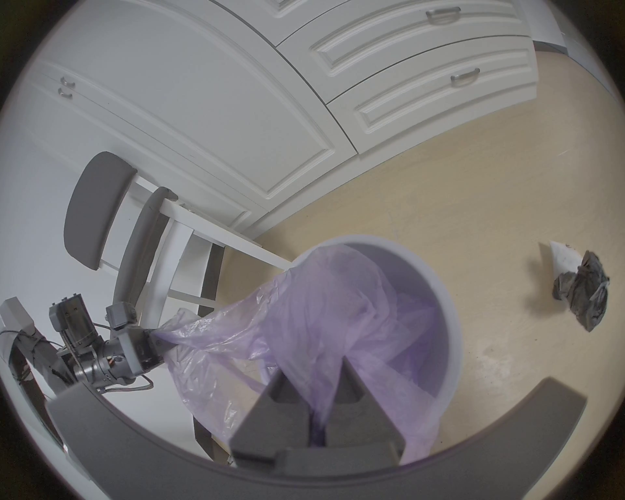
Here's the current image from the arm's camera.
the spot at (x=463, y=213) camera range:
30cm.
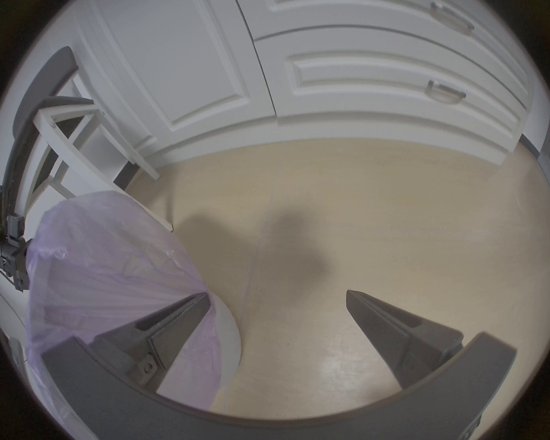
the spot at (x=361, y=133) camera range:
31cm.
